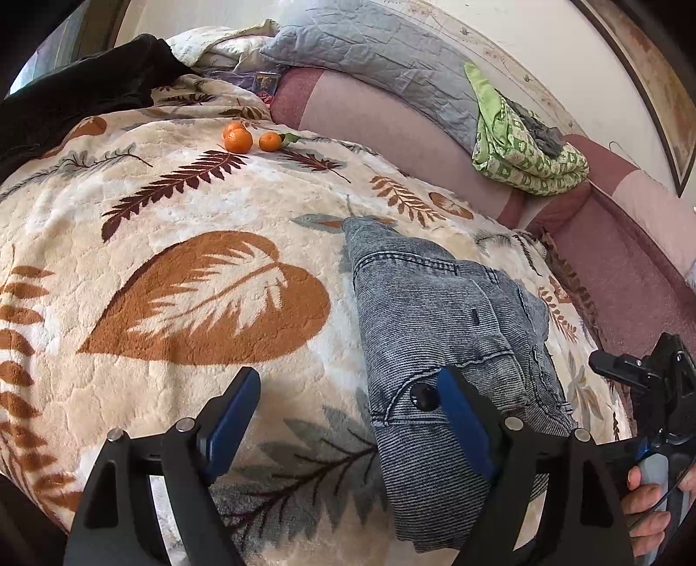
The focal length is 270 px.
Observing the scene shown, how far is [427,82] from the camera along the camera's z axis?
463mm

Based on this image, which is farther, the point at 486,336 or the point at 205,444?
the point at 486,336

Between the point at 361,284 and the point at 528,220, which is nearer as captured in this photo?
the point at 361,284

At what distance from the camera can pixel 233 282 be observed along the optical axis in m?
0.16

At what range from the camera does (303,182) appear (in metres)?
0.30

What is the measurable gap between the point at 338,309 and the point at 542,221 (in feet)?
2.87

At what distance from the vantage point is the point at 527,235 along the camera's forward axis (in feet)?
2.32

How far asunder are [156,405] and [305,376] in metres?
0.08

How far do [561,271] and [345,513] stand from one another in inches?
33.14

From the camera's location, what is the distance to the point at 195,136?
0.28 metres

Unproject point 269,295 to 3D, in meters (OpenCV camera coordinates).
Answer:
(-0.049, -0.002, 0.165)

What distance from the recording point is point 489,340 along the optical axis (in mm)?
134

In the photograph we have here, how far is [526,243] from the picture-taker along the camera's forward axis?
2.195ft

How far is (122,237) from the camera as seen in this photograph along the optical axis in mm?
136

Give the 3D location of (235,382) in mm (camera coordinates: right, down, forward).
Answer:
(-45, 33, 97)

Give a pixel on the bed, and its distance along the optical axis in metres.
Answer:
(131, 209), 0.156 metres

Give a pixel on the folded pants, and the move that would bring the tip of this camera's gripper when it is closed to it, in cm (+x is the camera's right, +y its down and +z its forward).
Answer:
(444, 347), offset (4.9, -1.0, -0.3)

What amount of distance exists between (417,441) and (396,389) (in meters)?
0.03

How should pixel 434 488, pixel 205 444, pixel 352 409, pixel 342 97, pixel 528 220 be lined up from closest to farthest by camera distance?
pixel 205 444
pixel 434 488
pixel 352 409
pixel 342 97
pixel 528 220
